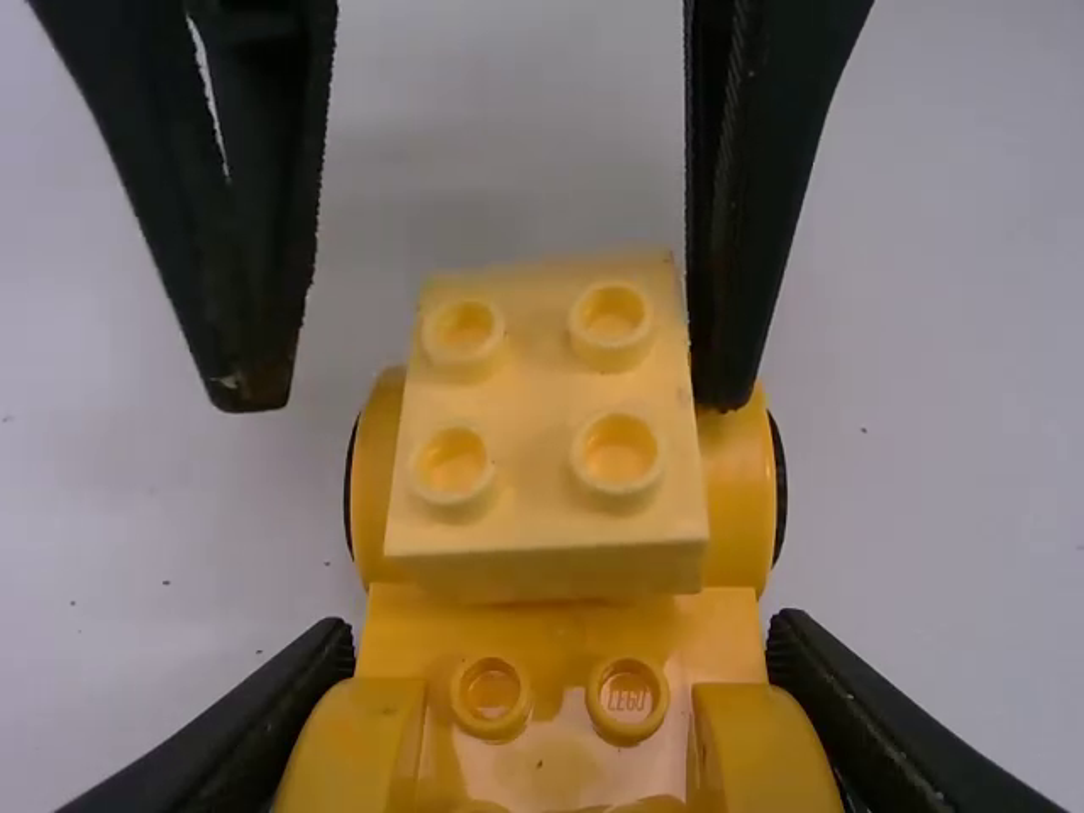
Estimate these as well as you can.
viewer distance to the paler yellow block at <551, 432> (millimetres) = 70
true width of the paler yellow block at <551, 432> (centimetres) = 3
